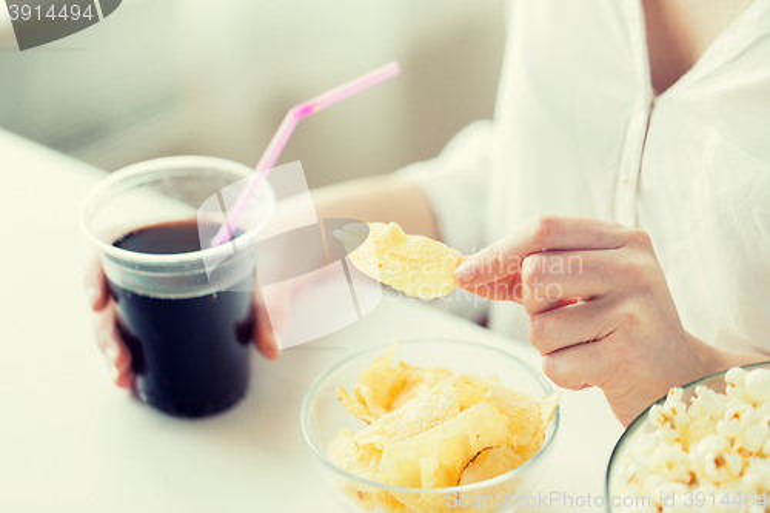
Q1. Quick one: is the plastic cup at (179,281) under 3.2cm wide?
A1. no

Q2. If you measured the bowl of potato chips at (430,427) with a tape, what would you get along its longest side?
A2. 12.2cm

Q3. How long is the plastic cup at (179,281) physically?
A3. 13.8cm

